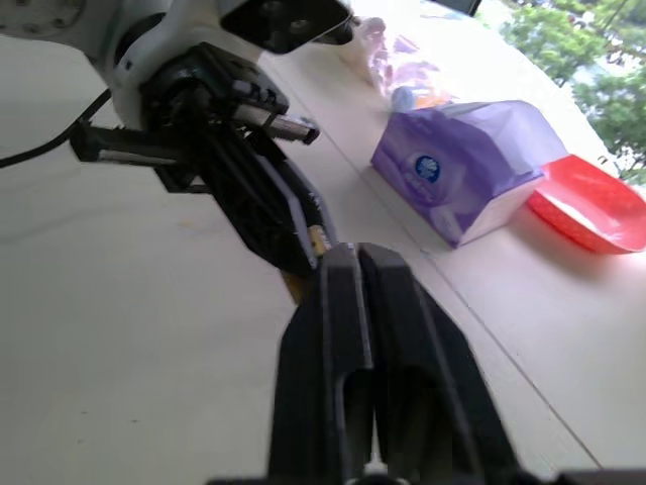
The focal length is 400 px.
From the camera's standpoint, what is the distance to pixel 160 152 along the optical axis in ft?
0.477

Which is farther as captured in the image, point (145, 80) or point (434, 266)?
point (434, 266)

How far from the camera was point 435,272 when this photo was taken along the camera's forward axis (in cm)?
33.6

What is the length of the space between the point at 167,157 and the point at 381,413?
0.398ft

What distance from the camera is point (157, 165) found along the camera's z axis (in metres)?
0.151

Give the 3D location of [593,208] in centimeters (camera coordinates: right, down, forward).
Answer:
(29.4, -3.6, 42.2)

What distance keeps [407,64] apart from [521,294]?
0.976 feet

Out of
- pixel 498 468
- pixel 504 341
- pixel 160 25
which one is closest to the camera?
pixel 498 468

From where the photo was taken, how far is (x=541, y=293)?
1.151 ft

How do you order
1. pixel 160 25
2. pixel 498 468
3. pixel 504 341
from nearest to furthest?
pixel 498 468, pixel 160 25, pixel 504 341

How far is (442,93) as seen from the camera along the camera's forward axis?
0.442m

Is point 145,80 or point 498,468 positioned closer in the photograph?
point 498,468

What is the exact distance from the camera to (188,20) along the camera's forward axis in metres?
0.149

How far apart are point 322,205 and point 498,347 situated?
212mm

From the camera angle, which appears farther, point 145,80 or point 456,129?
point 456,129

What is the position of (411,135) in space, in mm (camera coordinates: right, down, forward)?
(83, -95, 353)

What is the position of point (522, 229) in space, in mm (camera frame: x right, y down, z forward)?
(209, -13, 406)

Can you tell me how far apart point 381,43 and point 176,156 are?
415 millimetres

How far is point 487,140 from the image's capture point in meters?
0.311

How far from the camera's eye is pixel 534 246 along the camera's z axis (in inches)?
15.58

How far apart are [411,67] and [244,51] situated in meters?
0.361

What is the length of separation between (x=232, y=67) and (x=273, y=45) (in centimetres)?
2.0

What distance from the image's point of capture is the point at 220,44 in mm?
159
